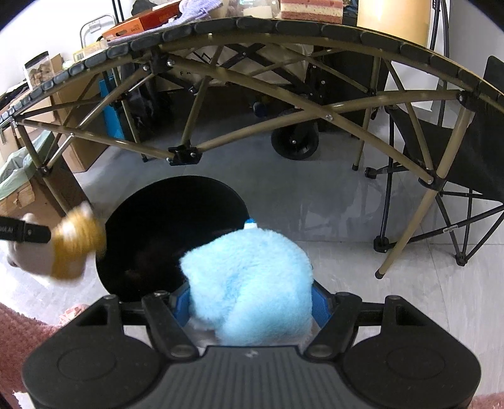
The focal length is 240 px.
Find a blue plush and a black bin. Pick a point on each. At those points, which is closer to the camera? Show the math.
Blue plush: pixel (251, 280), depth ≈ 11.7 cm
Black bin: pixel (177, 215), depth ≈ 39.8 cm
Depths: 11.7 < 39.8
Closer to the camera: blue plush
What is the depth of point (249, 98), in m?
1.112
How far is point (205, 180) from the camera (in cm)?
34.6
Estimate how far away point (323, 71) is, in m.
0.567
